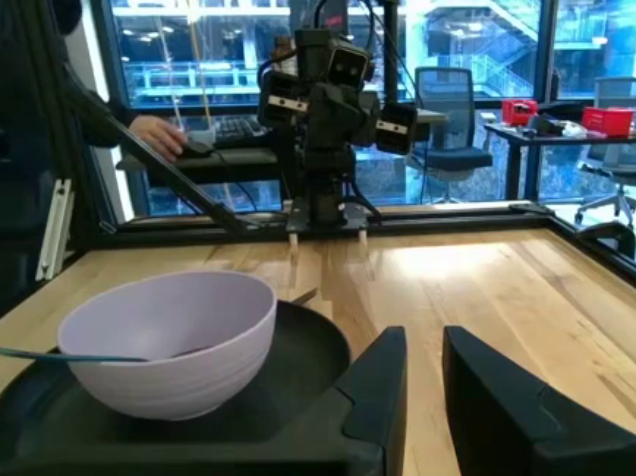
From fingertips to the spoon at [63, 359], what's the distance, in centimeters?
Close to 27.1cm.
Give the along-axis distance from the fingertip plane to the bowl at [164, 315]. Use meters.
Around 0.264m to go.
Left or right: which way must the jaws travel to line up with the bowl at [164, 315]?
My answer: left.
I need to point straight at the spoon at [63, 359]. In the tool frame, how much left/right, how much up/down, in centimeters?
The gripper should go 20.4cm to the left and 9.8cm down.
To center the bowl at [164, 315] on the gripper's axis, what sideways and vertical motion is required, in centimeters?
To center the bowl at [164, 315] on the tool axis, the gripper moves 19.7cm to the left and 12.6cm down.
